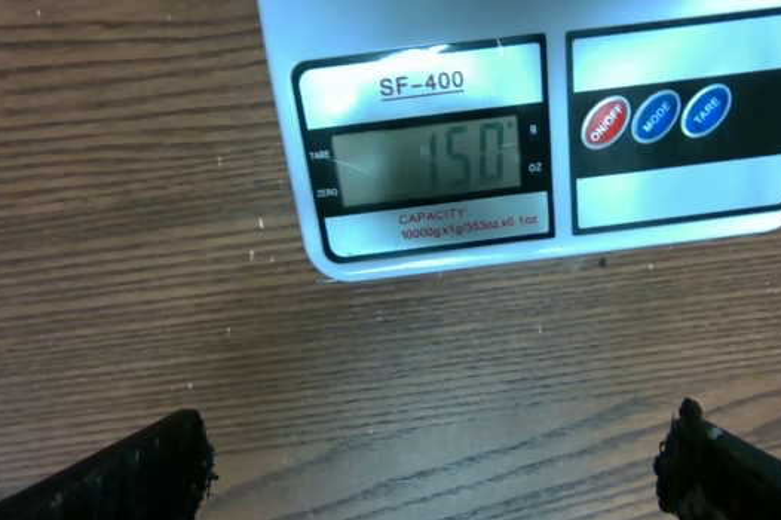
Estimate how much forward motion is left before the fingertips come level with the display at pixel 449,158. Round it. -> Close to 0.06 metres.
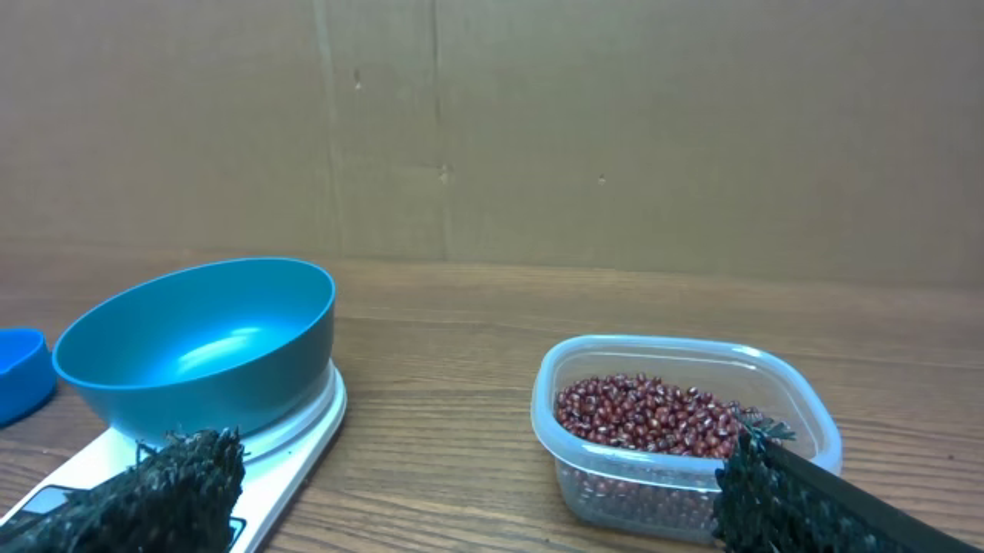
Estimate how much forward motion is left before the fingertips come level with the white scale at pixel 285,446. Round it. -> Close to 0.17 metres.
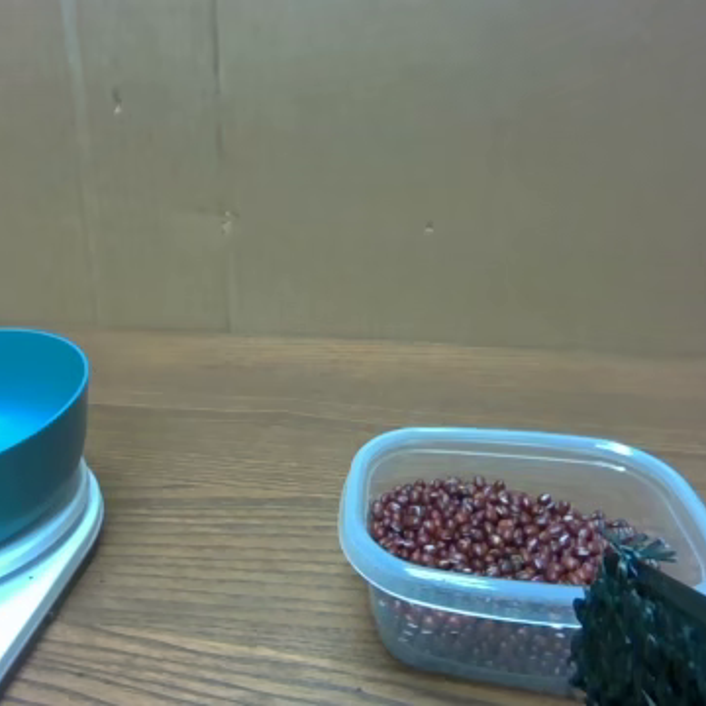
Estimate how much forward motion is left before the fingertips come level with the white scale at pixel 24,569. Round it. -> Close to 0.17 metres.
